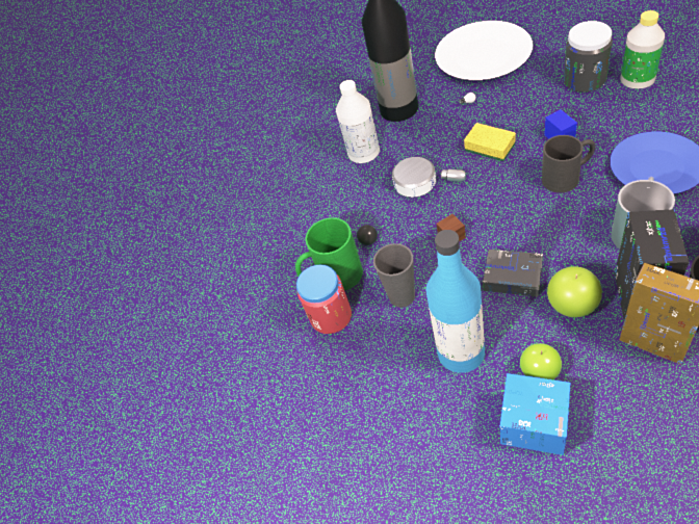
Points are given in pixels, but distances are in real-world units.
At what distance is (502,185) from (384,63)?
0.35 meters

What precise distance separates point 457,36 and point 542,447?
3.326 feet

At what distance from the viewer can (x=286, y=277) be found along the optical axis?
4.000ft

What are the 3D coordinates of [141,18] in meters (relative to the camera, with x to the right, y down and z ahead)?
(-0.641, -0.753, 1.940)

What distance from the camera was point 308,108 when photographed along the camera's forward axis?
4.957ft

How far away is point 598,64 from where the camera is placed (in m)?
1.30

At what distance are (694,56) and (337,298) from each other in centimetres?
93.4

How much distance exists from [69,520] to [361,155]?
2.848ft

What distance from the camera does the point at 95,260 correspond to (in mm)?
1351

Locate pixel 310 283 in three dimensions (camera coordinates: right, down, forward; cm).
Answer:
(-6.5, 3.5, 105.5)

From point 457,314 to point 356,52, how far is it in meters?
0.94

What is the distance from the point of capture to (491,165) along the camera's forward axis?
128.5cm

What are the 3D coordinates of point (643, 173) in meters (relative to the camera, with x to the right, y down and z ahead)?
(0.541, -0.164, 1.193)

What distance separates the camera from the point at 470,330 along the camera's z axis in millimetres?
932

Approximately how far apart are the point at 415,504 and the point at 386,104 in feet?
2.74

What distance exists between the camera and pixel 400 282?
105.3 centimetres

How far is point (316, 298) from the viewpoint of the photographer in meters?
1.03

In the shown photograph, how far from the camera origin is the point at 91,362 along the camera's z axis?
119.0 cm
